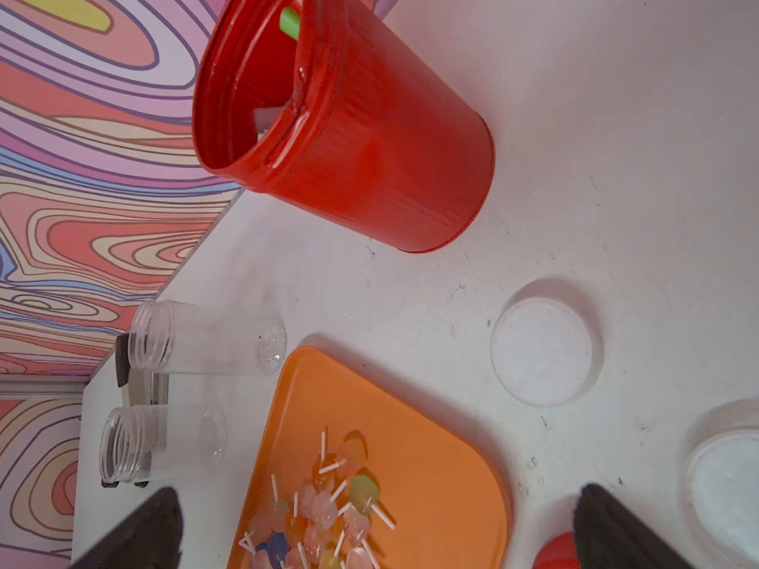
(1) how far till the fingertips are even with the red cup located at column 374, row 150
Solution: 147 millimeters or so.
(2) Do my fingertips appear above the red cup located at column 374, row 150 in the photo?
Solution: No.
